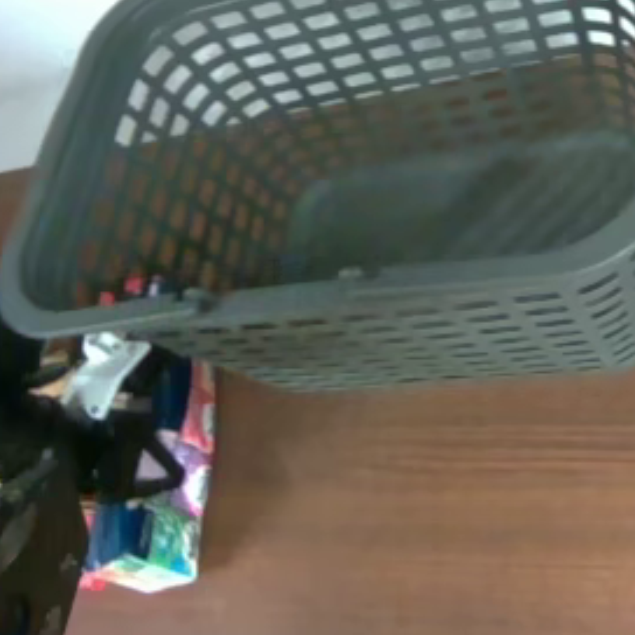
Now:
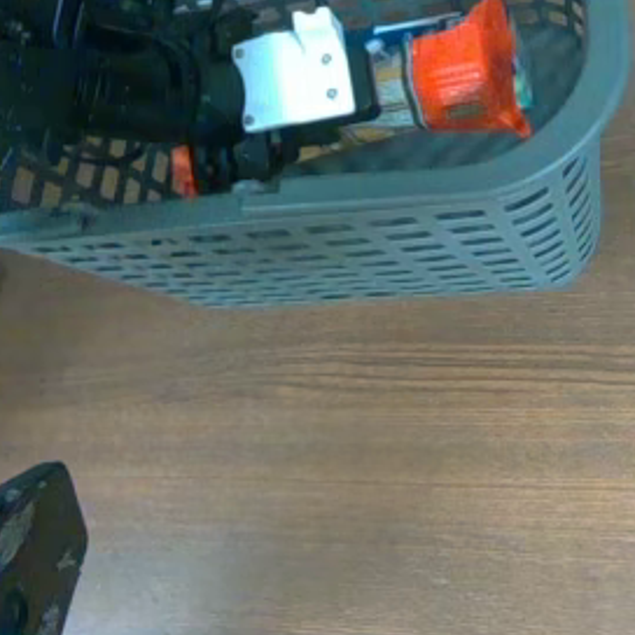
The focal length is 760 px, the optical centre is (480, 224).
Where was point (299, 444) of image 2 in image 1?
[377, 525]
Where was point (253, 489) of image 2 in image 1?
[332, 569]
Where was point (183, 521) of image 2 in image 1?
[265, 601]
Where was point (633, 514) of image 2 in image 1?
out of view
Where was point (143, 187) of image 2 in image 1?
[236, 279]
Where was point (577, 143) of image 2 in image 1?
out of view
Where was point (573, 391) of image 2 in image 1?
out of view
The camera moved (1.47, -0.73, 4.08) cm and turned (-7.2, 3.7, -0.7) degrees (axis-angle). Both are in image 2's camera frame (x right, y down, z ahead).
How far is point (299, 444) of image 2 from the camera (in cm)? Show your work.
In image 1: (377, 525)
Lens distortion: small
With the camera's turn undone = (377, 525) rotated by (7.2, -3.7, 0.7) degrees = (329, 420)
Disparity in x = 329 - 299 = 30 px
Pixels from centre = 329 - 480 = -151 px
Depth = (focal length * move right - pixels from centre * move ahead) / disparity = (760 * 1.47 - (-151) * 4.08) / 30 = (1117.2 - (-616.08)) / 30 = 1733.28 / 30 = 57.8 cm
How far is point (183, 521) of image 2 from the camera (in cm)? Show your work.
In image 1: (265, 601)
Lens distortion: small
With the camera's turn undone = (265, 601) rotated by (7.2, -3.7, 0.7) degrees = (220, 492)
Disparity in x = 220 - 183 = 37 px
Pixels from centre = 220 - 480 = -260 px
Depth = (focal length * move right - pixels from centre * move ahead) / disparity = (760 * 1.47 - (-260) * 4.08) / 37 = (1117.2 - (-1060.8)) / 37 = 2178 / 37 = 58.9 cm
